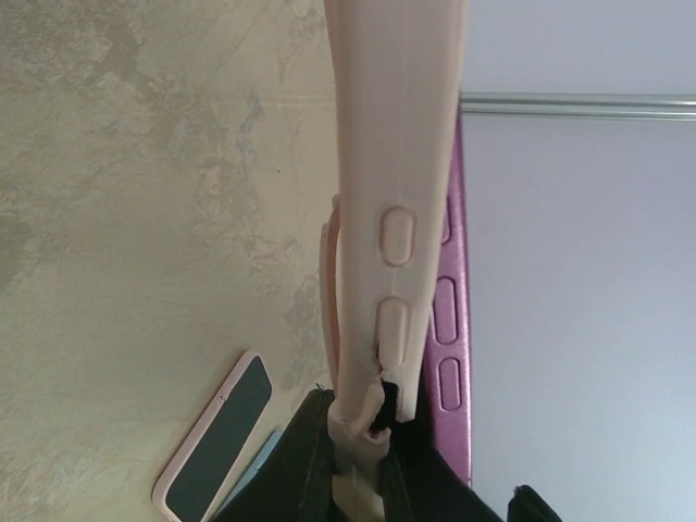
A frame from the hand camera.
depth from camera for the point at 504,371 28.1 inches
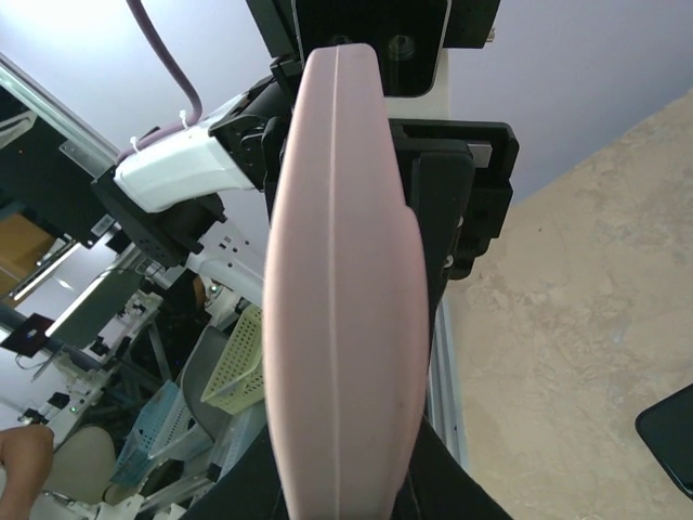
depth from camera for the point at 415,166 5.7 inches
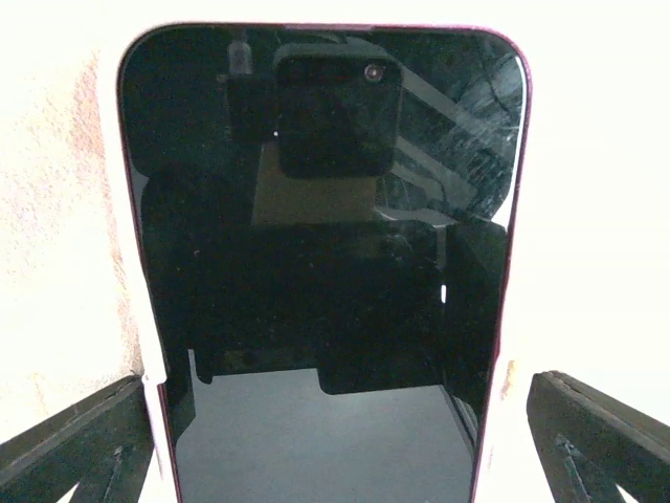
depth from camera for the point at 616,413 2.7 inches
